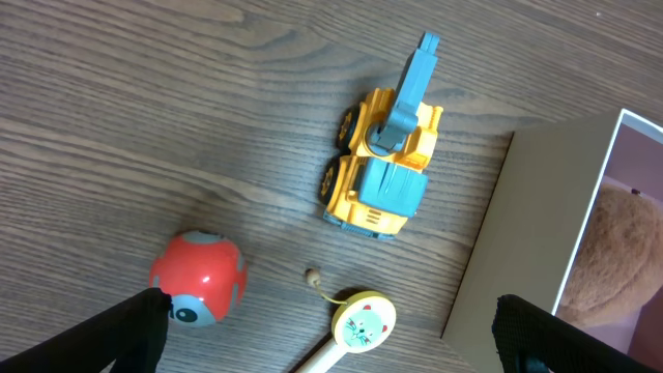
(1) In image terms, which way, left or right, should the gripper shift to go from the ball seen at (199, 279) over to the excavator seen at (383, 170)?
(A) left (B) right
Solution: (B)
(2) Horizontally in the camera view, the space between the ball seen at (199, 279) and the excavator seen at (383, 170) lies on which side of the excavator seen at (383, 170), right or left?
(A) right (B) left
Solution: (B)
